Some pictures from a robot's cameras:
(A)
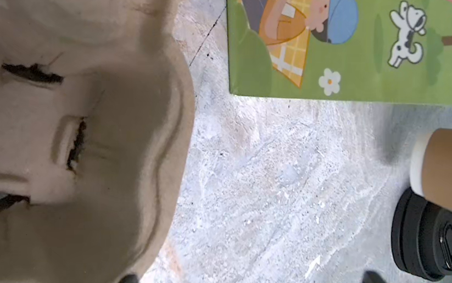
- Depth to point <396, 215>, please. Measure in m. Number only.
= 0.412
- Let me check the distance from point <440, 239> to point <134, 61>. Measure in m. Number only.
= 0.386
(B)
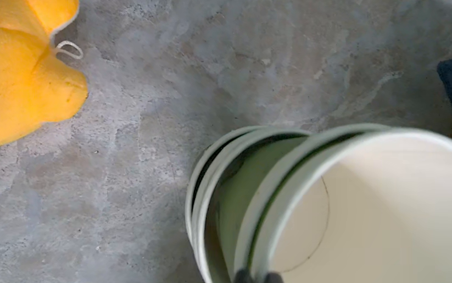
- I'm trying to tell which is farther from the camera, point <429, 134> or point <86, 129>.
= point <86, 129>
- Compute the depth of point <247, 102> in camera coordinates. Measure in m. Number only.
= 0.339
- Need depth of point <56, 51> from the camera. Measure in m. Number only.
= 0.258
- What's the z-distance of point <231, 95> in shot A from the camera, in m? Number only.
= 0.256
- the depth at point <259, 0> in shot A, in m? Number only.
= 0.222
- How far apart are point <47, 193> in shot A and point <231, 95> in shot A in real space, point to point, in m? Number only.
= 0.130
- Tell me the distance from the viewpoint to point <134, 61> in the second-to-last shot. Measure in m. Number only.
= 0.145
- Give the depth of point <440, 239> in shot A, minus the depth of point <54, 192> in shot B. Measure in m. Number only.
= 0.084
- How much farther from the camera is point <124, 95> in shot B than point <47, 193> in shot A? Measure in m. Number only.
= 0.156
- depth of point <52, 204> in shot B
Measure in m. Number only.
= 0.314
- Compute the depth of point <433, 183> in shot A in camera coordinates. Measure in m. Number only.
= 0.333
